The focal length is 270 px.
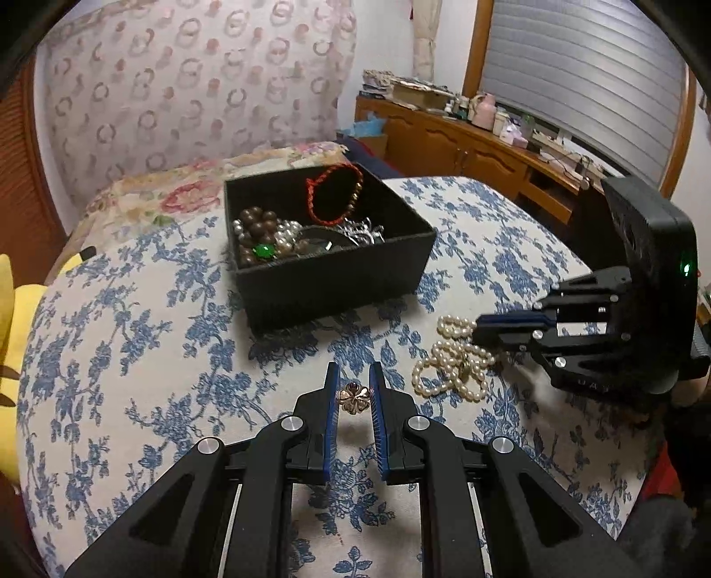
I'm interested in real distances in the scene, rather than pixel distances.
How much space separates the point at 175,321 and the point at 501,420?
0.235 meters

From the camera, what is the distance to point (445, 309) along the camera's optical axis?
0.672 ft

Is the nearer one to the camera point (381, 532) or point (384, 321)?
point (381, 532)

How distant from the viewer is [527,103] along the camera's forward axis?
3.655ft

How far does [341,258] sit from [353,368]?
0.218ft

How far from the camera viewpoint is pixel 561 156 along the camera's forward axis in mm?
1054

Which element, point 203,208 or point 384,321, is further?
point 203,208

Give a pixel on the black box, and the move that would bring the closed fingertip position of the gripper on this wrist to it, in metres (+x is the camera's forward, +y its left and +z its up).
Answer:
(337, 275), offset (0.029, 0.010, 0.051)

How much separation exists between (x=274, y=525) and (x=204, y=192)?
111.1 cm

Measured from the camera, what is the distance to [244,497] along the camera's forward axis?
0.154 feet

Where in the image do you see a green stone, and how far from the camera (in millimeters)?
(263,252), 185 millimeters

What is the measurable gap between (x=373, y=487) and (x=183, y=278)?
8.19 inches

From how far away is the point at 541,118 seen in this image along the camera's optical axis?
1089 millimetres

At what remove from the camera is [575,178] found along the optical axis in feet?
3.149

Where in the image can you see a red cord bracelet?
[330,195]

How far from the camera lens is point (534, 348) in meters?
0.142

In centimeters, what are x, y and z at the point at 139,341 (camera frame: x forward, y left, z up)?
(15.2, 15.7, -2.8)

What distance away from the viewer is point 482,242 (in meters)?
0.277

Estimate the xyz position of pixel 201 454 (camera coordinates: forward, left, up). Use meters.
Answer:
(0.058, 0.042, -0.041)

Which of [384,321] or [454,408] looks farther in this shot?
[384,321]
